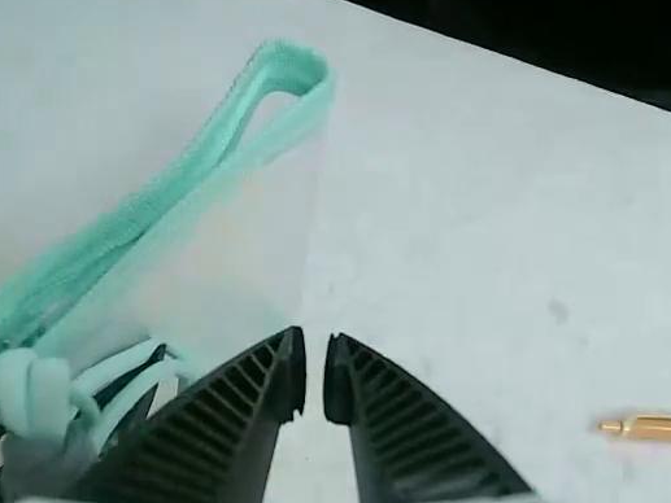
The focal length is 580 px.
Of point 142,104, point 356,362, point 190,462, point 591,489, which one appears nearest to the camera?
point 190,462

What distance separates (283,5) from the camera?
0.485m

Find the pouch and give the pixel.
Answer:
[221, 215]

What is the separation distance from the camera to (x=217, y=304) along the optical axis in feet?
1.196

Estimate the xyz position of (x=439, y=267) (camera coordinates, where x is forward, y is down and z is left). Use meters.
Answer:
(0.374, 0.010, -0.066)

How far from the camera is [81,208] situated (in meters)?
0.399

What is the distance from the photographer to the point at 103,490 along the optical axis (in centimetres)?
8.2

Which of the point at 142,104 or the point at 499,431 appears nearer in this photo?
the point at 499,431

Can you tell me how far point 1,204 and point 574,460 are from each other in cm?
39.5

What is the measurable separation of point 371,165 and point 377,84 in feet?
0.242

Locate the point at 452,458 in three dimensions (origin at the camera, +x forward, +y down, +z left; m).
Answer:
(0.089, 0.031, -0.018)

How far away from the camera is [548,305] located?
0.361 metres

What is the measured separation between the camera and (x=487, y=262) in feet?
1.229

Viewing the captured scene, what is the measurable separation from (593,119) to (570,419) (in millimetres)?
220

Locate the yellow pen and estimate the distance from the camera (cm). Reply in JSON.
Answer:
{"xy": [670, 431], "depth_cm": 32.0}

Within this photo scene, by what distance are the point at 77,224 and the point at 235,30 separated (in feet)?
0.660

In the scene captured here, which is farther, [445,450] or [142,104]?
[142,104]

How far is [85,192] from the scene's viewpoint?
0.405 metres

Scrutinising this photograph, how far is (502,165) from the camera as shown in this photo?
409 millimetres
